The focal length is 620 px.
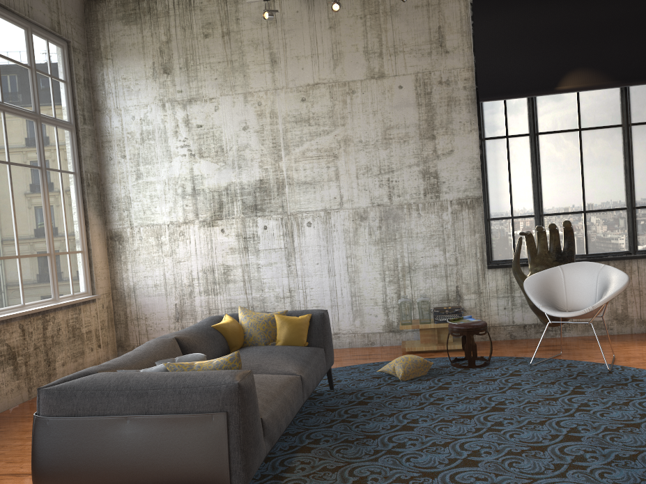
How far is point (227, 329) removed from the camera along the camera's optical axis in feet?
18.2

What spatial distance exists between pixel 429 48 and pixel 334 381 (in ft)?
14.4

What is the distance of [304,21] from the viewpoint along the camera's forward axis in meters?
8.21

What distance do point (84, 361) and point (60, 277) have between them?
113cm

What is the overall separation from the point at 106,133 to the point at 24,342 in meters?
3.27

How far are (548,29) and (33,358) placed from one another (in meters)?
7.24

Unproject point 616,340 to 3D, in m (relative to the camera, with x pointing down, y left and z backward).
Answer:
(1.19, -3.51, -7.35)

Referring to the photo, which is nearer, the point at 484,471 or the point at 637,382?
the point at 484,471

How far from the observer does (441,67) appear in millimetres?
7966

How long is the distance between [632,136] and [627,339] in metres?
2.53

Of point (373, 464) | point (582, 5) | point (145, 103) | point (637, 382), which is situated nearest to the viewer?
point (373, 464)

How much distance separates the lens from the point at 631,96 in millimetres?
7736

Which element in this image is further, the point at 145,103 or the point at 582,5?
the point at 145,103

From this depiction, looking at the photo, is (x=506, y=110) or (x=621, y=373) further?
(x=506, y=110)

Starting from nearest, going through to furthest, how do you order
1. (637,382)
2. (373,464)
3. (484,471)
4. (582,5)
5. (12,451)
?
(484,471)
(373,464)
(12,451)
(637,382)
(582,5)

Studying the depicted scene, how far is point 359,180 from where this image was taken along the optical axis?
8157mm

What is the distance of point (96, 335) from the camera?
27.0 ft

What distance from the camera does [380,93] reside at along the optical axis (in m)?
8.09

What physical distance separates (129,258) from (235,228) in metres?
1.61

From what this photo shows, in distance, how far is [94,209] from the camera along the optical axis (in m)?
8.46

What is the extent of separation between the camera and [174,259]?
856 cm

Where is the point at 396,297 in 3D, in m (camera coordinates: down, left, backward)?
(0.73, -0.96, -8.12)

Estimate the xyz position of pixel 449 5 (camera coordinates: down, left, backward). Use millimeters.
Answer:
(-2985, -1604, -7932)
